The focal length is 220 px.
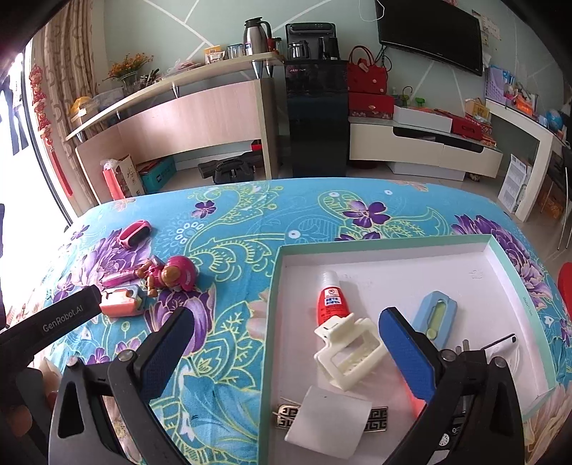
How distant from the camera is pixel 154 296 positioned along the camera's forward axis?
21.1 centimetres

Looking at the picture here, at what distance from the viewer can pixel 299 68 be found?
82.2 cm

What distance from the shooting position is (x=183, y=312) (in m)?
0.098

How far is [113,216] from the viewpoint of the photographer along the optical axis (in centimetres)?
37.7

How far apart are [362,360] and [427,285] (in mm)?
125

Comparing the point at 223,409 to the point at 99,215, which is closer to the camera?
the point at 223,409

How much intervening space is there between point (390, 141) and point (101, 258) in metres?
1.384

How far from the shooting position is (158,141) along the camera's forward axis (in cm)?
126.9

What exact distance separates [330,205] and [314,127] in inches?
37.36

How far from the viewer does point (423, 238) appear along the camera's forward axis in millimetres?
214

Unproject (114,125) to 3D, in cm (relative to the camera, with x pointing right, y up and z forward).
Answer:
(-129.1, 90.9, 108.6)

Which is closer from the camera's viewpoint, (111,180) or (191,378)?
(191,378)

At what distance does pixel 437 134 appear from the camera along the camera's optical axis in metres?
1.004

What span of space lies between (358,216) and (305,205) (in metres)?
0.078

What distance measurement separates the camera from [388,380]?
0.140 meters

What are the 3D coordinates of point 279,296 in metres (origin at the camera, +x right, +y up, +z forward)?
(-0.006, -0.049, 0.212)

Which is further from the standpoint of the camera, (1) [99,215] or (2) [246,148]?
(2) [246,148]
